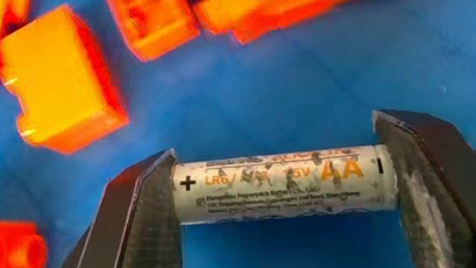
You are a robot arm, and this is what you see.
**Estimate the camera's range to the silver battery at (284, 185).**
about 4in

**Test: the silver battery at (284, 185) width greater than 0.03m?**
no

